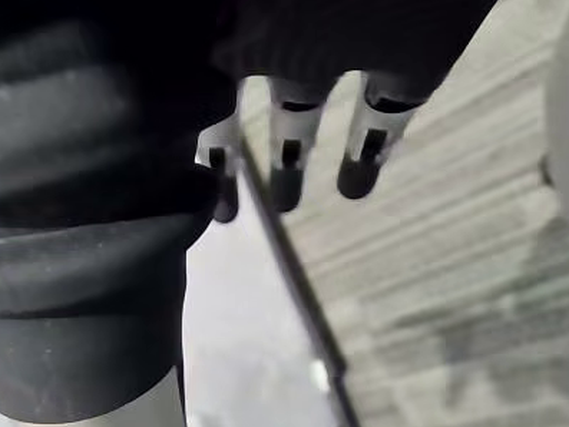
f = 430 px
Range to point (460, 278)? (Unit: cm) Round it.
57 centimetres, roughly.
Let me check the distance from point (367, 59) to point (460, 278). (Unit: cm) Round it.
Approximately 54 centimetres.
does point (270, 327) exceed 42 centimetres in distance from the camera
yes
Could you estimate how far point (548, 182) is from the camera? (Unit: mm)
540 millimetres, roughly.
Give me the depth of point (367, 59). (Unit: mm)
92 millimetres.
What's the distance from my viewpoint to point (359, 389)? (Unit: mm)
Depth: 627 millimetres.
